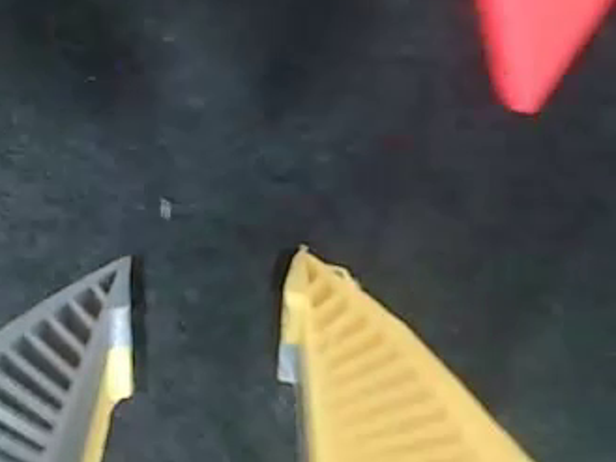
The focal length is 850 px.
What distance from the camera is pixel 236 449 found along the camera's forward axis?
18.0 cm

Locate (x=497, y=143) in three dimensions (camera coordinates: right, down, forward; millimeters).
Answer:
(33, -16, 157)

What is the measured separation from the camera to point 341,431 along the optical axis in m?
0.098

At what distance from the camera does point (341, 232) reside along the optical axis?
0.524 ft

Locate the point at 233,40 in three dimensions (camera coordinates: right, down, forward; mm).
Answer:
(-12, -31, 136)

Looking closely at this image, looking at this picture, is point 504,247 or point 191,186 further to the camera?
point 504,247

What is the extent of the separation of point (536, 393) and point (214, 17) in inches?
4.27

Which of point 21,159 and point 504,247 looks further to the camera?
point 504,247

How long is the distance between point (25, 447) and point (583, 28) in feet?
0.351

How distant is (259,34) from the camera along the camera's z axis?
0.136m

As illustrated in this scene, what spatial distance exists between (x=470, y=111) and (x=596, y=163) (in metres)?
0.028

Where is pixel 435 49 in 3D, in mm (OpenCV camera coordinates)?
(21, -30, 145)

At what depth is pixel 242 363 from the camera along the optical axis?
0.170 m

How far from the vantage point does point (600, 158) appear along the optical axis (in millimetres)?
164

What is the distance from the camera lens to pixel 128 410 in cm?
16.9

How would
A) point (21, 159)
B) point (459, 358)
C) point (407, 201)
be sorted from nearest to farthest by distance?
1. point (21, 159)
2. point (407, 201)
3. point (459, 358)

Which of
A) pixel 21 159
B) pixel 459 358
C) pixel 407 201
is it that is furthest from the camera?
pixel 459 358

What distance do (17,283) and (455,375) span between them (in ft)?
0.299

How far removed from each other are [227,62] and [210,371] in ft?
0.209

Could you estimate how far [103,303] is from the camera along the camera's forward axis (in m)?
0.114

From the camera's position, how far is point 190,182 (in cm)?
14.7

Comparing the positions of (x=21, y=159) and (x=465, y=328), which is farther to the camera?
(x=465, y=328)

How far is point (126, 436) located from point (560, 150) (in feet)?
0.327
